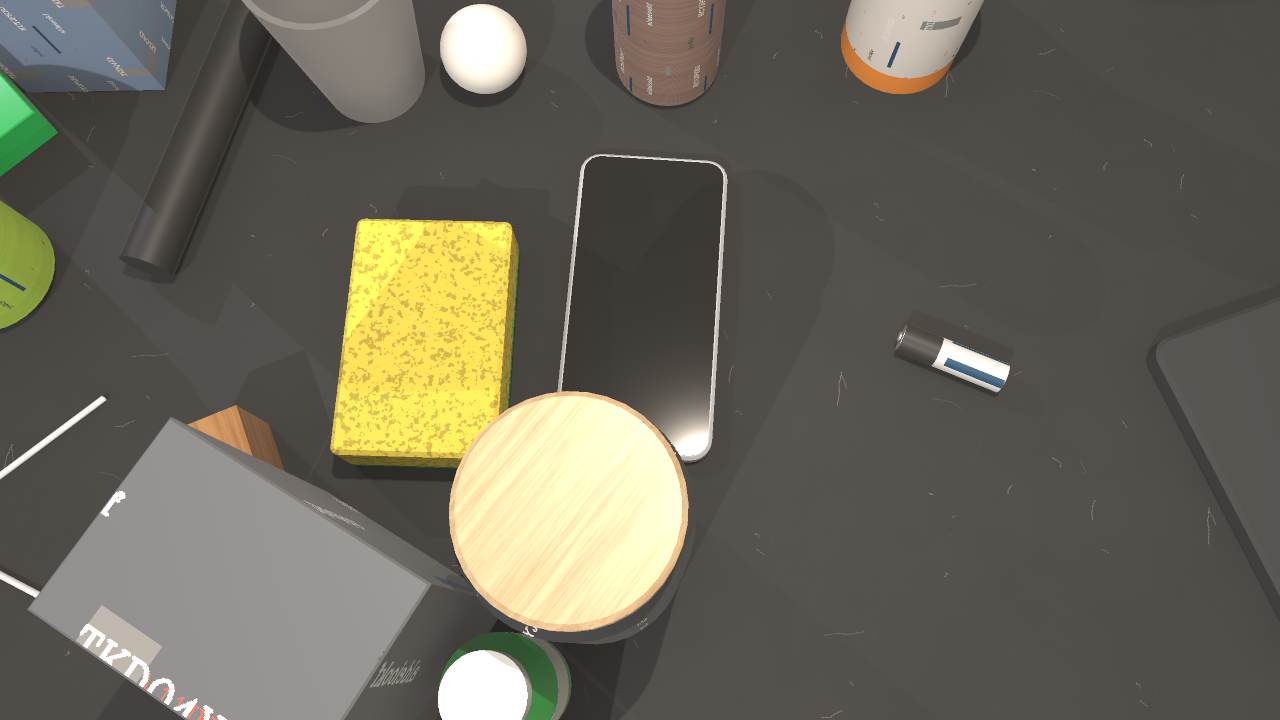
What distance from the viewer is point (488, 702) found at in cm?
33.3

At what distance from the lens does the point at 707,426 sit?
0.456m

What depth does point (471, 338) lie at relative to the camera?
0.442 meters

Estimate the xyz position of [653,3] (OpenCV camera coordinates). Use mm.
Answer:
(6, -153, 427)

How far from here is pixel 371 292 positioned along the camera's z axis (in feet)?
1.473

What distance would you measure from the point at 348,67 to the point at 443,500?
201 millimetres

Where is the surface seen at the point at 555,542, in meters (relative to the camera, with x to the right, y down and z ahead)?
(-0.025, 0.055, 0.301)

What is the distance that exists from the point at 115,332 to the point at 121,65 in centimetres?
13.4

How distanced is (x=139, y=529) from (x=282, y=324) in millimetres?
197

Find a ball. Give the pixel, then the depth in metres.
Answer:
(483, 49), 0.477 metres

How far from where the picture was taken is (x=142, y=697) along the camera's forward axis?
434 millimetres

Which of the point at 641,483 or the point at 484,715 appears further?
the point at 484,715

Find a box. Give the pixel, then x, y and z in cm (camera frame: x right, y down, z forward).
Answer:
(257,594), at (-11.2, 6.9, 29.2)

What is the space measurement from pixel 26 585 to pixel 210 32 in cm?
28.9

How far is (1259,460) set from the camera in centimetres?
44.4

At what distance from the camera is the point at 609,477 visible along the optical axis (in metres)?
0.306

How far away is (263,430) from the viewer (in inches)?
17.90

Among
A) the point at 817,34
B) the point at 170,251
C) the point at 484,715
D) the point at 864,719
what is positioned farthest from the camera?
the point at 817,34

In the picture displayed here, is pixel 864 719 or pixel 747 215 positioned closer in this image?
pixel 864 719
